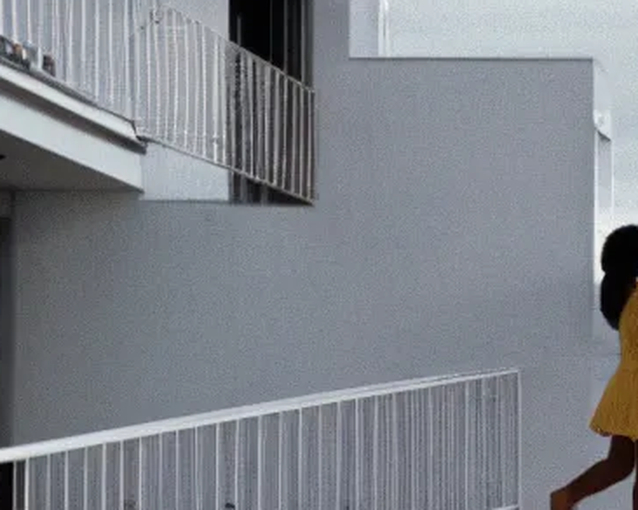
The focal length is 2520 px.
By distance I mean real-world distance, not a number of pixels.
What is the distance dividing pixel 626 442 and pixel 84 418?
5.50 meters

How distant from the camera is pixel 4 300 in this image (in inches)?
726

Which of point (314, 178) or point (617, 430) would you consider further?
point (314, 178)

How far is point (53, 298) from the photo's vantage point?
18426mm

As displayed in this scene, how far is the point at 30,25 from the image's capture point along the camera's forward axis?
15.0 metres

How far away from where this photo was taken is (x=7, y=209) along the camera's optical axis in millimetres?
18316

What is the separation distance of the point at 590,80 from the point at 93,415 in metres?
4.36

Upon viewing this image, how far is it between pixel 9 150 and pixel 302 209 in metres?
3.67

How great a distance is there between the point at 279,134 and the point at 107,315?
1.83 meters

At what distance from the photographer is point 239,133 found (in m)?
18.4

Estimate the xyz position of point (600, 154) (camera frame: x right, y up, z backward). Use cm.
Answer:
(210, 75, -1877)

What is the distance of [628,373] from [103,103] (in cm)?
394

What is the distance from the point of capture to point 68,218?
1831cm

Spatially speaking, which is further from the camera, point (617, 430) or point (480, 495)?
point (480, 495)

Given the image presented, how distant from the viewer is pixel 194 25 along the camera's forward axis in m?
17.7

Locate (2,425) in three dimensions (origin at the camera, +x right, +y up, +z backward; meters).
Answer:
(-2.32, -1.25, -18.47)

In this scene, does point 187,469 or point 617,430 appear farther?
point 187,469

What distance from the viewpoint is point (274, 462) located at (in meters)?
18.5

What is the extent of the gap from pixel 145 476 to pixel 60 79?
4.03 m

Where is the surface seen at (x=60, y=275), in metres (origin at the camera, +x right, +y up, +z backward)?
(-1.89, -0.15, -18.40)

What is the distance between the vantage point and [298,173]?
1855 cm
